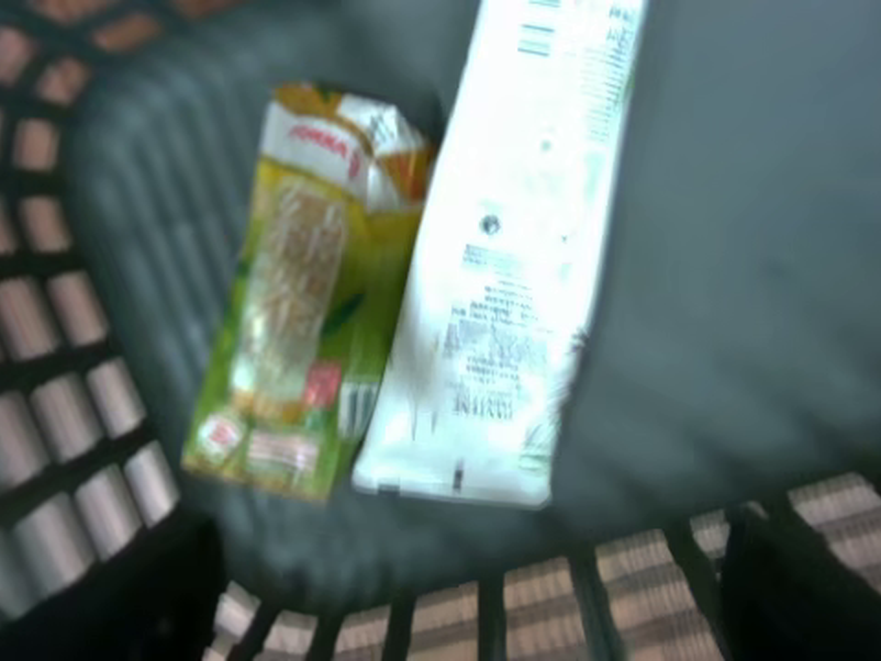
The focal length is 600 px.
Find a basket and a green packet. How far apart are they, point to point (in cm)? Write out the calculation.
Basket: pixel (68, 109), depth ≈ 21.1 cm
Green packet: pixel (305, 336), depth ≈ 19.3 cm
Offset in the image plane ≈ 12.1 cm
Depth offset = 21.1 − 19.3 = 1.8 cm
Total distance = √(offset in the image plane² + depth offset²) = √(12.1² + 1.8²) = 12.2 cm
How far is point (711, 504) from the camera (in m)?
0.225
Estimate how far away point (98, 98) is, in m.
0.217
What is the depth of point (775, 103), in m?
0.210
